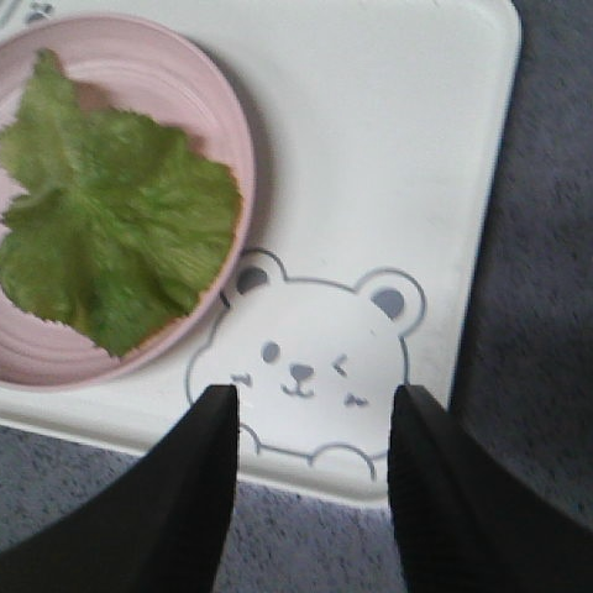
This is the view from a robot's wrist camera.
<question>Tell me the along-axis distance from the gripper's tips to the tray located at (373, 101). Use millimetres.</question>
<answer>The tray located at (373, 101): 219 millimetres.</answer>
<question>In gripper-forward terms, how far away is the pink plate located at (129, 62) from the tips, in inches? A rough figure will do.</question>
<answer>Approx. 10 inches.</answer>
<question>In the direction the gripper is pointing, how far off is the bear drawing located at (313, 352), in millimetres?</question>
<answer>I'd say 160 millimetres.</answer>
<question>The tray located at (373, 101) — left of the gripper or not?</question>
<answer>no</answer>
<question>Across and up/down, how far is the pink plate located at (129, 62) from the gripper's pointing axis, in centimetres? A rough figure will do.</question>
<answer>Go 10 centimetres left and 6 centimetres up.</answer>
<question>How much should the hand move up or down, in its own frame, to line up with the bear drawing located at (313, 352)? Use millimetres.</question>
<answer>It's 69 millimetres down.</answer>
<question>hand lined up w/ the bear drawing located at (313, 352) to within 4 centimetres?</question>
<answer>no</answer>
